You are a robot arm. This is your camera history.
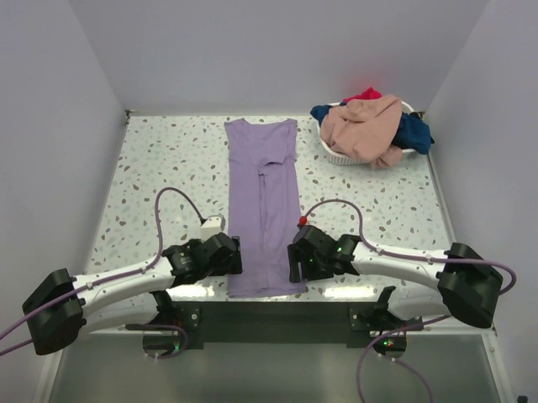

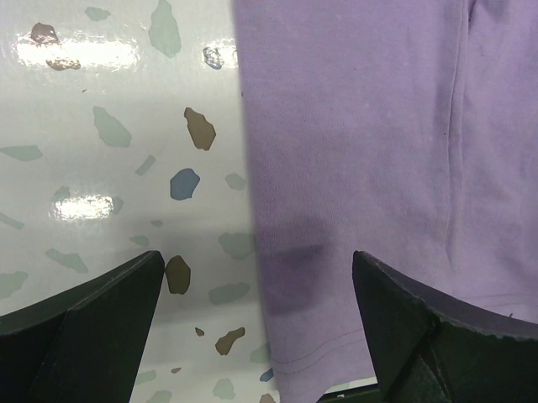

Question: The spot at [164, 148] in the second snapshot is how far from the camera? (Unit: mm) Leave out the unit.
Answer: 144

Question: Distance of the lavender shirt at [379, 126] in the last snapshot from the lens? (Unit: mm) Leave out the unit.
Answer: 163

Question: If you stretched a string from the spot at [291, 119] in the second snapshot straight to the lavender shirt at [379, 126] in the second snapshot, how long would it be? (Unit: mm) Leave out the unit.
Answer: 46

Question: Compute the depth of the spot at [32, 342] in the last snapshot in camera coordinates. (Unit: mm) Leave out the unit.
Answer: 67

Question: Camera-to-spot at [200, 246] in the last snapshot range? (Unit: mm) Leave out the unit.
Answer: 158

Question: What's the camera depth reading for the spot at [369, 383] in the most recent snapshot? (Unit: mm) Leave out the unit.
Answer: 203

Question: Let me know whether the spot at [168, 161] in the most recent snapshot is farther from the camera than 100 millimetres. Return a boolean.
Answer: true

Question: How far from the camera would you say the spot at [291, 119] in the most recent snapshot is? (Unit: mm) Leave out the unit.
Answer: 153

